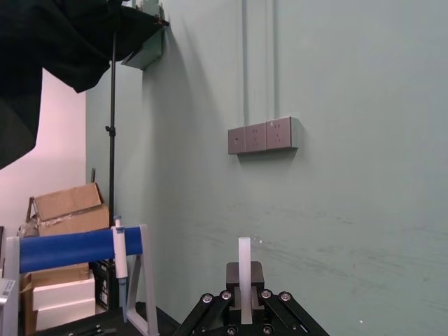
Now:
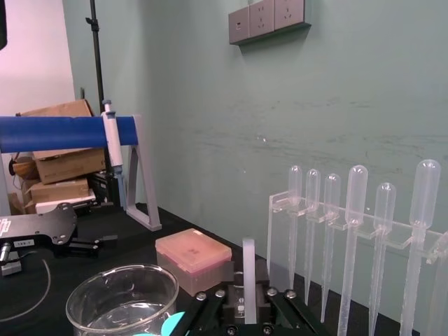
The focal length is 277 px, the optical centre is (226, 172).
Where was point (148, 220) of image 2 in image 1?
[147, 328]
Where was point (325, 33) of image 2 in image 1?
[309, 155]
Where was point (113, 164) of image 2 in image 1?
[118, 275]
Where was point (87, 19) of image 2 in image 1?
[106, 127]
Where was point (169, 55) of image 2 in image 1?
[176, 153]
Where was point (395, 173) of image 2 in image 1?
[382, 288]
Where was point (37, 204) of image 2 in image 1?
[35, 289]
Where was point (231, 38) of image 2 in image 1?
[230, 150]
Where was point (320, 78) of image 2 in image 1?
[308, 192]
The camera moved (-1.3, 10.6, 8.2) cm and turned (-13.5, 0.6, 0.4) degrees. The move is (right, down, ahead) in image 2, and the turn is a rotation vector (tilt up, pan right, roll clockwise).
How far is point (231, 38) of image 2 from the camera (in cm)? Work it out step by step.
Match in image 1: (230, 150)
Lens distortion: small
With the camera's turn undone = (230, 150) rotated by (13.5, -0.6, -0.4) degrees = (227, 82)
Shift in y = 82 − 38 = 44 px
Pixels from centre = 82 − 172 = -90 px
Depth = (focal length × move down − pixels from centre × move ahead) ÷ shift = (277 × 10.6 − (-90) × 8.2) ÷ 44 = (2936.2 − (-738)) ÷ 44 = 3674.2 ÷ 44 = 83.5 cm
